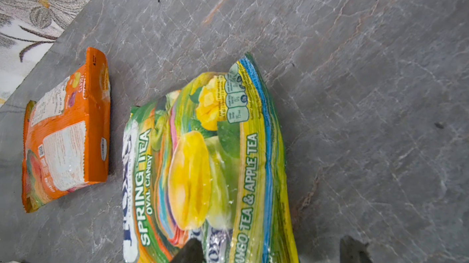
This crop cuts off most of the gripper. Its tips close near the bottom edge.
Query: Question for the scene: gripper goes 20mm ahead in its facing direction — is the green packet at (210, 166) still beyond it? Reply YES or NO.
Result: YES
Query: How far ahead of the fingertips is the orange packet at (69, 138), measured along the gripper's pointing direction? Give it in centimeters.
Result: About 14cm.
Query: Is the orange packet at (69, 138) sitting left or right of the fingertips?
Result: Left, judging by the image.
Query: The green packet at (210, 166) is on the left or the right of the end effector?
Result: Left for the green packet at (210, 166).
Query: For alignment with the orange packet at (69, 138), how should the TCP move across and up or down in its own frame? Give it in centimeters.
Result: It's 20cm to the left and 3cm down in the gripper's frame.
